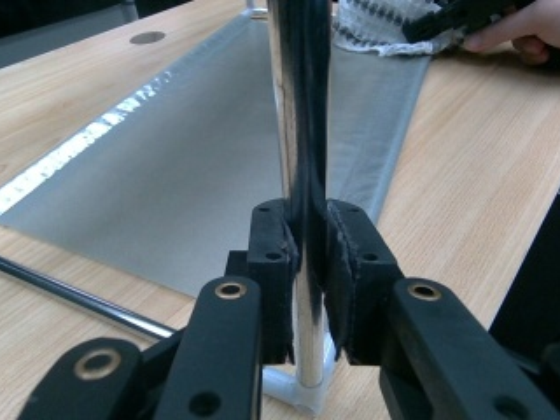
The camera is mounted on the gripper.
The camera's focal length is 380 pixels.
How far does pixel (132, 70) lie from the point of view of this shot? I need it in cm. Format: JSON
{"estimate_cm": 44.9}

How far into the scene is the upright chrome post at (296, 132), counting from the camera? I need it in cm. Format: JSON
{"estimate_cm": 7.7}

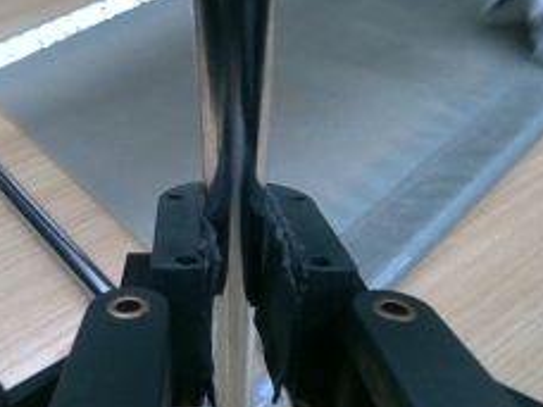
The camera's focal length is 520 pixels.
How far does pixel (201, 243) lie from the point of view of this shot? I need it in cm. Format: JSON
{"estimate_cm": 8.3}

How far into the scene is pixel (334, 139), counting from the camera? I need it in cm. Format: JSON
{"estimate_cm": 26.3}

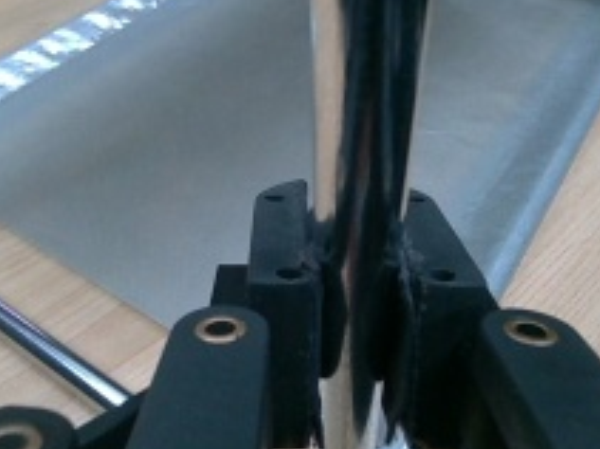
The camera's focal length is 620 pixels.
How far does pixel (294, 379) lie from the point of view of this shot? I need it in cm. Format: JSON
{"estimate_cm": 8.1}

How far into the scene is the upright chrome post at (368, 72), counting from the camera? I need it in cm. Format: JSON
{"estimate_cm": 6.8}

